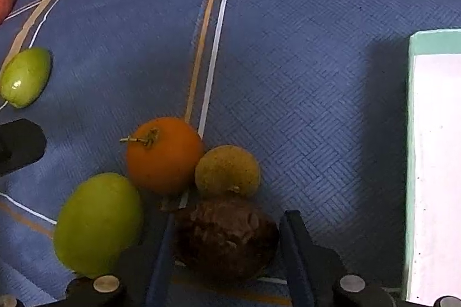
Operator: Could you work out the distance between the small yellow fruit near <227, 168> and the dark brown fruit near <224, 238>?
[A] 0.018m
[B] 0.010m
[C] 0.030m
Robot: C
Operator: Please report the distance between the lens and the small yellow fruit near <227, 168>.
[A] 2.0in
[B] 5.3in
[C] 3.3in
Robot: B
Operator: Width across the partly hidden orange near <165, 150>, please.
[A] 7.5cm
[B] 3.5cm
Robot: B
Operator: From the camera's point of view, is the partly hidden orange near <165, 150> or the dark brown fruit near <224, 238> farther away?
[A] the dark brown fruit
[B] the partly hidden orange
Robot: B
